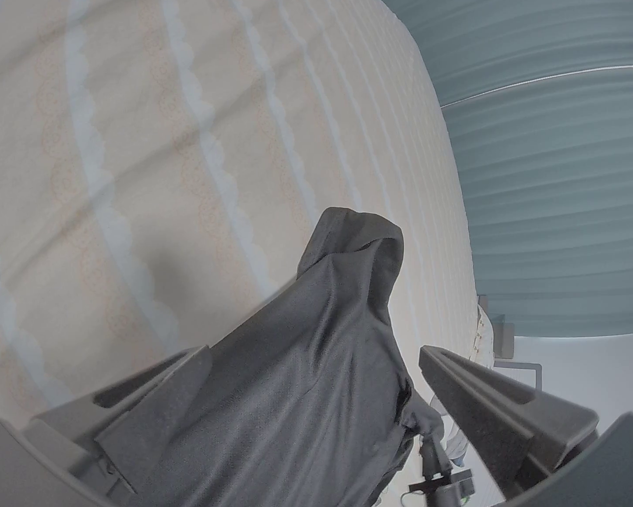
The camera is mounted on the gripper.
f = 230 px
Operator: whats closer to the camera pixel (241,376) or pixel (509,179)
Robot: pixel (241,376)
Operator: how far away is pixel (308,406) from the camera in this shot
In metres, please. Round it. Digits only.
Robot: 0.19
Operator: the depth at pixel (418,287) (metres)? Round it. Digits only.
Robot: 0.41
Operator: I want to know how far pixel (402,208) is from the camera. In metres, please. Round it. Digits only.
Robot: 0.36
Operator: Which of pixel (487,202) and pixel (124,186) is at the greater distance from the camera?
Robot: pixel (487,202)
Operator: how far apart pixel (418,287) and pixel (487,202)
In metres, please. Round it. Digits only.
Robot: 1.23
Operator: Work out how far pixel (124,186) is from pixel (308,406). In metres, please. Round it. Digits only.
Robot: 0.22
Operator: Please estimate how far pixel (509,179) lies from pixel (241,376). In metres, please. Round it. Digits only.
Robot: 1.58
